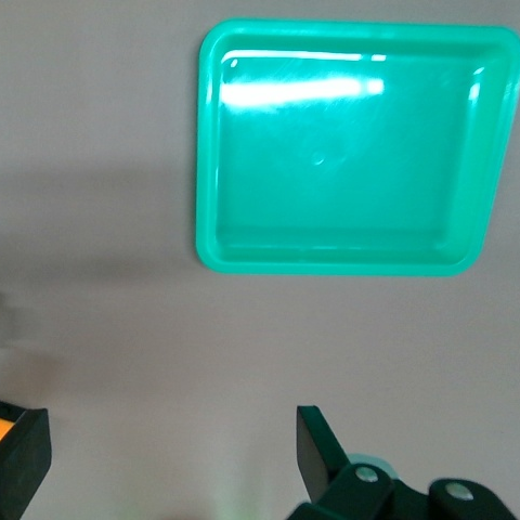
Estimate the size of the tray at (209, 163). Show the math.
Real size: about 33.4 cm
Opposite edges: (197, 144), (504, 154)
Size in pixels = sqrt((504 - 197)^2 + (154 - 144)^2) = 307 px
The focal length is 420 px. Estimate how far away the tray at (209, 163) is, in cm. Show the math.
Depth = focal length * real size / size in pixels = 420 * 33.4 / 307 = 45.7 cm
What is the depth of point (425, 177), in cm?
48.0
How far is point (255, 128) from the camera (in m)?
0.461
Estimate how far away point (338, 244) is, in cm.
50.4
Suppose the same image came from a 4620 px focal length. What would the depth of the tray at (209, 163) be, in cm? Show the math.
Depth = focal length * real size / size in pixels = 4620 * 33.4 / 307 = 502.6 cm
